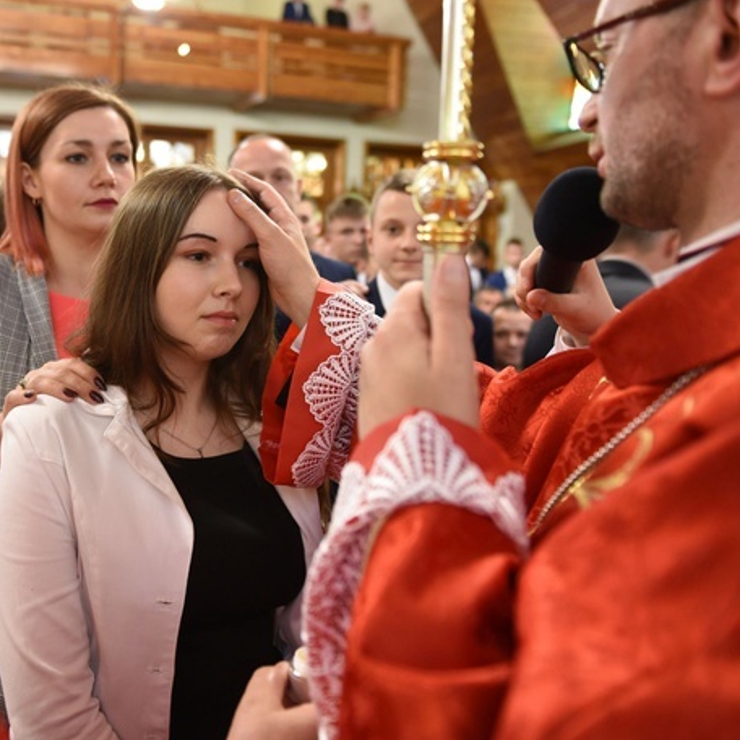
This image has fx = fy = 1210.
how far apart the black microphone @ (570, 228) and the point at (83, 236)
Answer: Roughly 0.87m
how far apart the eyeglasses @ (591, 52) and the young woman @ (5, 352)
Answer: Roughly 0.97m
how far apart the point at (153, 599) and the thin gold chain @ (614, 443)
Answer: Roughly 0.62m
